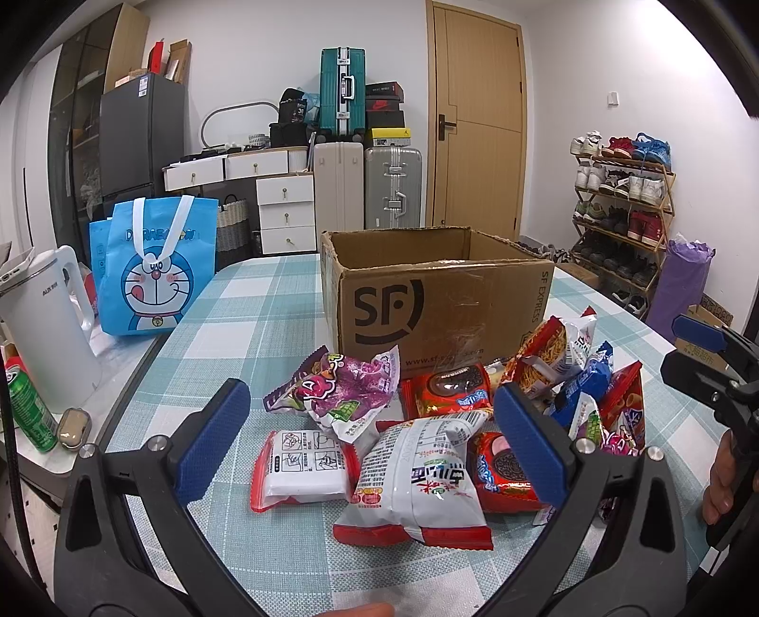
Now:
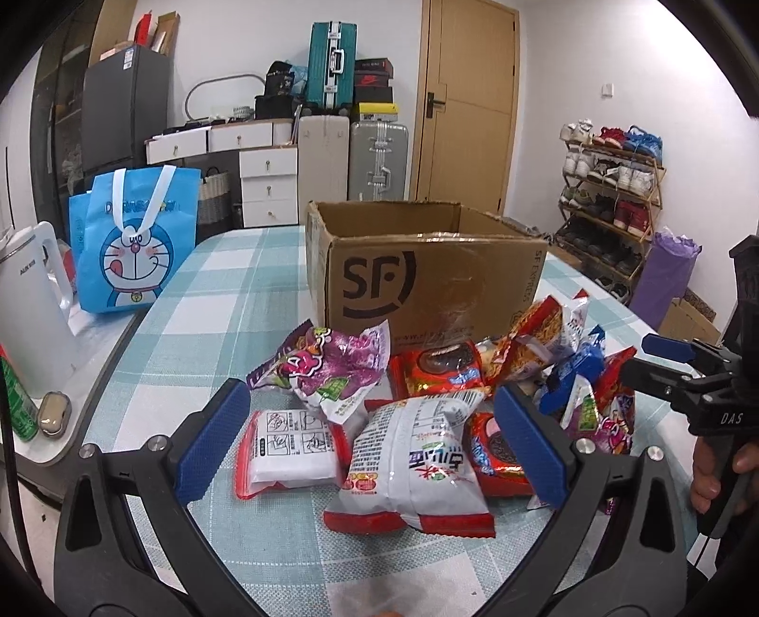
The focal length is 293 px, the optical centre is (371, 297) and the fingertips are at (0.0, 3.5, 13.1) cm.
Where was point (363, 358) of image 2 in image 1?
[374, 381]
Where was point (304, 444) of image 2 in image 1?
[317, 462]
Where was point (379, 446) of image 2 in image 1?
[385, 463]
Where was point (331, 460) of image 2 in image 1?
[342, 476]
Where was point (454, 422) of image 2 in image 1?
[457, 440]
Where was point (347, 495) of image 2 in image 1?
[354, 509]
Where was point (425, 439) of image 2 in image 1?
[428, 456]
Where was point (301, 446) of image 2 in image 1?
[313, 463]
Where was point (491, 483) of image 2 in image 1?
[494, 499]
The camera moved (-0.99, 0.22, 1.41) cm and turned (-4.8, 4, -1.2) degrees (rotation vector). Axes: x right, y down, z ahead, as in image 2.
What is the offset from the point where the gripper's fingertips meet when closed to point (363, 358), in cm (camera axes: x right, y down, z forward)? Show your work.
In image 1: (374, 381)
Lens distortion: small
With the camera's turn undone = (374, 381) rotated by (4.8, -4, 1.2) degrees = (352, 355)
Parallax in x = 352 - 363 = -11 px
Pixels from centre = 352 - 371 = -19 px
Depth = (focal length * move right - pixels from centre * move ahead) / parallax = (293 * (-0.99) - (-19) * 1.41) / (-11) = (-290.07 - (-26.79)) / (-11) = -263.28 / (-11) = 23.9 cm
Right of the camera = (x - centre x) * depth / focal length = (363 - 371) * 23.9 / 293 = -0.7 cm
Down from the camera = (y - centre y) * depth / focal length = (358 - 297) * 23.9 / 293 = 5.0 cm
Offset = (right, down, depth) - fingertips = (-0.7, 5.0, 23.9) - (0.0, 3.5, 13.1) = (-0.7, 1.5, 10.8) cm
Between the fingers? no
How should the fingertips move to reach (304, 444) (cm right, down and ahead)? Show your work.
In image 1: (317, 462)
Lens distortion: too large to triangulate
Depth by eye ≈ 19.2 cm
Right of the camera ≈ -4.9 cm
Down from the camera ≈ 10.8 cm
Offset = (right, down, depth) - fingertips = (-4.9, 10.8, 19.2) - (0.0, 3.5, 13.1) = (-4.9, 7.3, 6.1) cm
Between the fingers? no
